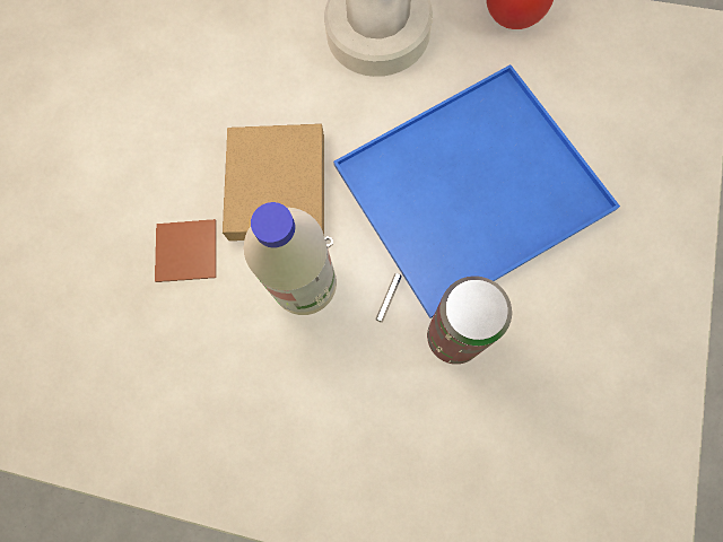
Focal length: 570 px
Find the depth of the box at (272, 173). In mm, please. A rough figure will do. 576 millimetres
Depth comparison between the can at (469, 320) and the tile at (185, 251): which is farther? the tile
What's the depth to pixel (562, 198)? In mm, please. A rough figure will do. 584 millimetres
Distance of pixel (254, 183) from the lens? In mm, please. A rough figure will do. 574 millimetres
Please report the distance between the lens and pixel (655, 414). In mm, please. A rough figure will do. 529 millimetres
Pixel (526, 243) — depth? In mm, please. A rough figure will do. 573 millimetres
